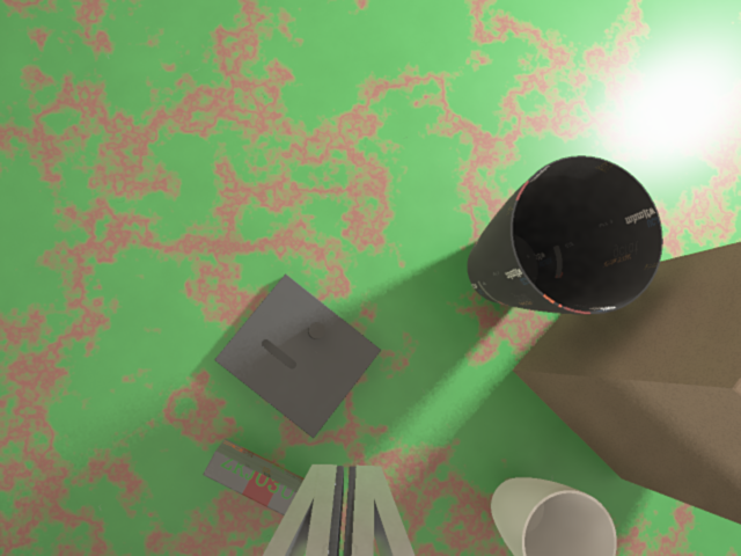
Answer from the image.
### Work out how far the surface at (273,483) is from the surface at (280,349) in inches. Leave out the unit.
4.1

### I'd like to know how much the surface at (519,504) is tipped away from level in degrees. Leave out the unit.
87

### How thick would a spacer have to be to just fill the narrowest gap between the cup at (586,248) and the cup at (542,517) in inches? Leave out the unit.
4.7

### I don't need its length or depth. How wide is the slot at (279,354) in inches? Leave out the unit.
0.3

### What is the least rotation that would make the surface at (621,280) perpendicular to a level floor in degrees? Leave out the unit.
5

